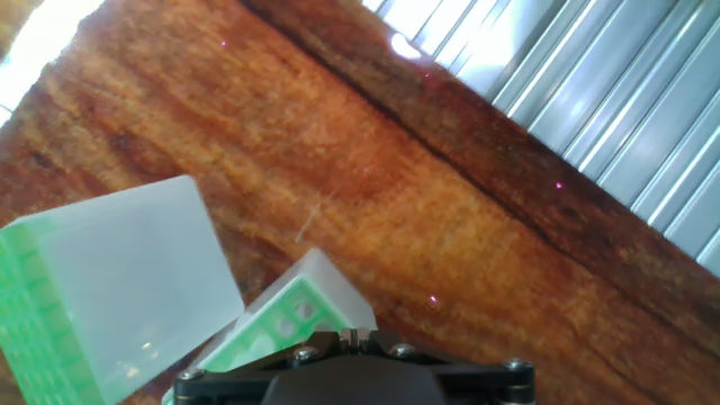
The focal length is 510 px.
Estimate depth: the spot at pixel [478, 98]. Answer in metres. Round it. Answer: Maybe 0.44 metres.
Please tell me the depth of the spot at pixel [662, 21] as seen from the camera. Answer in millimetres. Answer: Roughly 443 millimetres.
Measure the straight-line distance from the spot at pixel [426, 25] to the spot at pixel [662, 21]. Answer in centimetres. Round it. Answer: approx 21 centimetres
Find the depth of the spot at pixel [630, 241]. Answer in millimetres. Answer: About 457 millimetres.
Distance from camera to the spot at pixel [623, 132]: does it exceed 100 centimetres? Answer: no
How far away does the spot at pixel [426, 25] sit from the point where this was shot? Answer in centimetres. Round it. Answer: 44 centimetres.
